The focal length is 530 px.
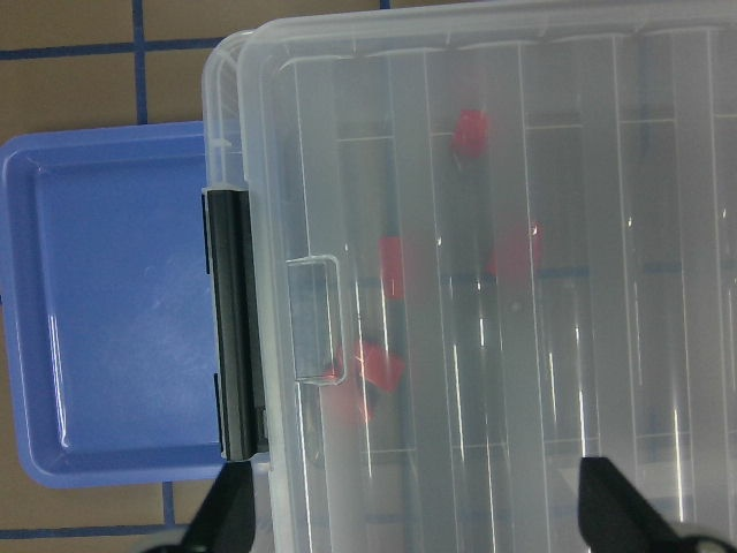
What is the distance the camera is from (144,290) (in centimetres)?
51.9

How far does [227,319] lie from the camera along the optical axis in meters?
0.313

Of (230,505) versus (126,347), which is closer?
(230,505)

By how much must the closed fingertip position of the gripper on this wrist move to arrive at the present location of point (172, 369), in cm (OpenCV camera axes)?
(-20.9, 3.4, 36.2)

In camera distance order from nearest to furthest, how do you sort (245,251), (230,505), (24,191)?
(230,505)
(245,251)
(24,191)

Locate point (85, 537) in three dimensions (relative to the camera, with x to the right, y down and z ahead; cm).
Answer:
(-28.9, 26.3, 53.1)

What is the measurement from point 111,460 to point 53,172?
0.938 feet

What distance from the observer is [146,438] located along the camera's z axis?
527 mm

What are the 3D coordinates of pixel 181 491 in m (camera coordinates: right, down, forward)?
(-0.191, 0.215, 0.529)

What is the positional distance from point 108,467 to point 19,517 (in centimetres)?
11.7

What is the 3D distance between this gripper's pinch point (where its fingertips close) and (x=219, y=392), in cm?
19.5

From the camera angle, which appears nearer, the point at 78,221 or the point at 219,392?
the point at 219,392

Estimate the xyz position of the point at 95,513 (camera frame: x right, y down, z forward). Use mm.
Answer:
(-279, 238, 531)

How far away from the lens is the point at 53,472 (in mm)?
506

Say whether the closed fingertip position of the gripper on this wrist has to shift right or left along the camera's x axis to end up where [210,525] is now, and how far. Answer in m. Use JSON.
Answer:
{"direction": "left", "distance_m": 0.047}

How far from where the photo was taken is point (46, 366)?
517 mm

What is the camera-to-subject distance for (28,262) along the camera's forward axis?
1.661 feet

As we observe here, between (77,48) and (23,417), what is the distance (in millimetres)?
357

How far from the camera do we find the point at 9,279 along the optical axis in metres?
0.494

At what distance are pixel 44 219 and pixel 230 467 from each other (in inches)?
18.96

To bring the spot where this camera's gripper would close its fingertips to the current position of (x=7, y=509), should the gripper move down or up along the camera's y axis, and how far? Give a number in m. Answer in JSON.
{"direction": "down", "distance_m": 0.177}

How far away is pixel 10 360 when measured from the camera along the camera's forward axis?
1.634 ft

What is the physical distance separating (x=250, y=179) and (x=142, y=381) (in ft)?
0.992

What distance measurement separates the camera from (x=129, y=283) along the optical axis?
1.703 feet

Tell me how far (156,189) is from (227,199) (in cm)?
24.2

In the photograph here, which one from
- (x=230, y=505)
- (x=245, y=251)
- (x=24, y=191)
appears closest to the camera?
(x=230, y=505)

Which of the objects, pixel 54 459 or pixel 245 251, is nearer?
pixel 245 251
